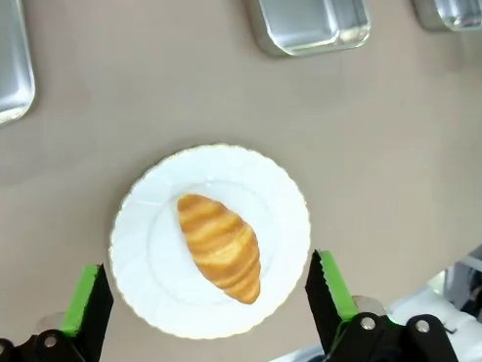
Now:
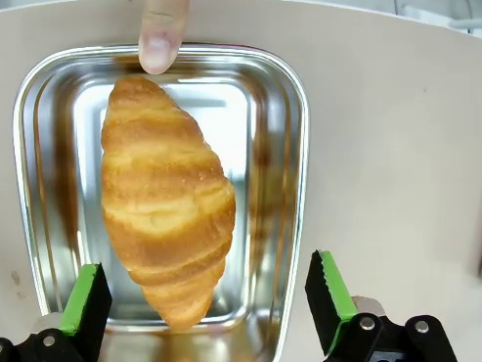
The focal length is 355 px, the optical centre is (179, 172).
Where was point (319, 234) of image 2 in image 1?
[72, 30]
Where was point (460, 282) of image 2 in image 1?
[239, 53]
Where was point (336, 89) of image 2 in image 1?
out of view
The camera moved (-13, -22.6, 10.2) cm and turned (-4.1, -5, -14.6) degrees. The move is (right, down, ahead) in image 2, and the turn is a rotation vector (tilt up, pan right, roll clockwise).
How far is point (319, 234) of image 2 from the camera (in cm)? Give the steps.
Same point in image 1: (72, 30)
Lens distortion: too large to triangulate
Depth ≈ 21.9 cm
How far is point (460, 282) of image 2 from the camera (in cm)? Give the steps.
Same point in image 1: (239, 53)
Lens distortion: too large to triangulate
Depth ≈ 23.8 cm
